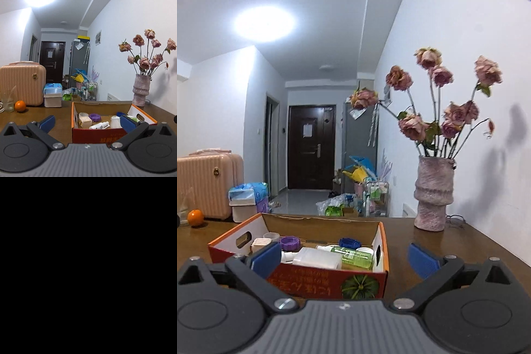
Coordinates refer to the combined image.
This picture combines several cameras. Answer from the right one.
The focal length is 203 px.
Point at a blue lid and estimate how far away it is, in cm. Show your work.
Position in the image: (348, 242)
Opposite edges: (338, 241), (361, 246)
Span in the image = sqrt((361 - 338)**2 + (246 - 241)**2) = 24 px
Actual span ~ 5.8 cm
Distance from the camera = focal length * actual span / span in the image = 203 * 5.8 / 24 = 49.1 cm
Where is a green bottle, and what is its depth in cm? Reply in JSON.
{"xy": [357, 257], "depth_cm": 40.5}
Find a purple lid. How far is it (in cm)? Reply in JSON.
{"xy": [289, 242], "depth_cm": 46.7}
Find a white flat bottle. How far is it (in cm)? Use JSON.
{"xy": [318, 259], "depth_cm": 36.1}
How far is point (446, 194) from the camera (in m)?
0.576
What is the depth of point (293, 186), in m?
4.989
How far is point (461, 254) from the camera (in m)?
0.452
